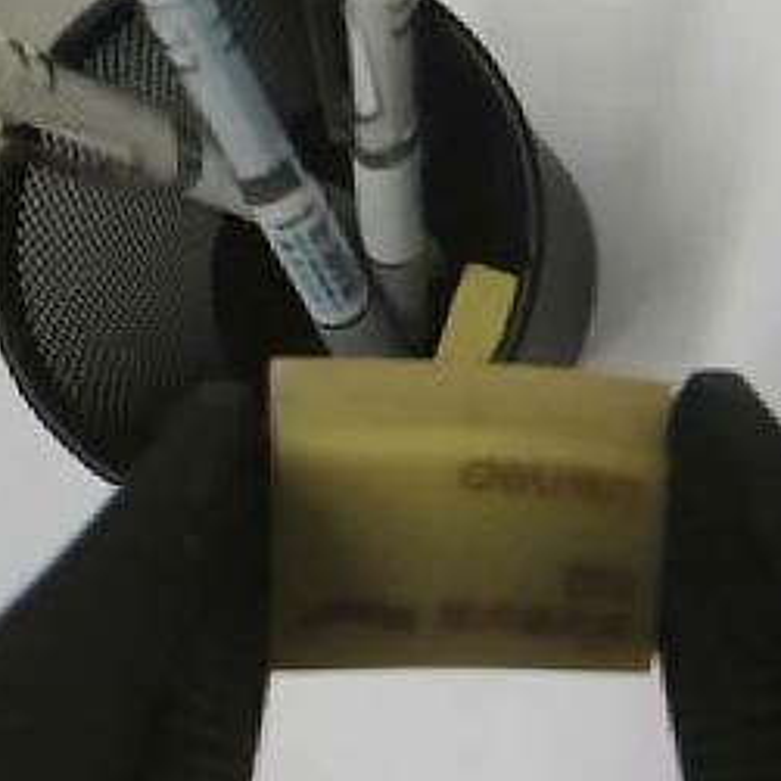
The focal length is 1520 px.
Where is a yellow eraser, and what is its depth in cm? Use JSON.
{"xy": [465, 508], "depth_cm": 11.0}
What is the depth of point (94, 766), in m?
0.071
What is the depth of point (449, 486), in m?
0.110
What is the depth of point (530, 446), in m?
0.110
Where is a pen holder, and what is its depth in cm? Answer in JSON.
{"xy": [132, 297], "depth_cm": 25.7}
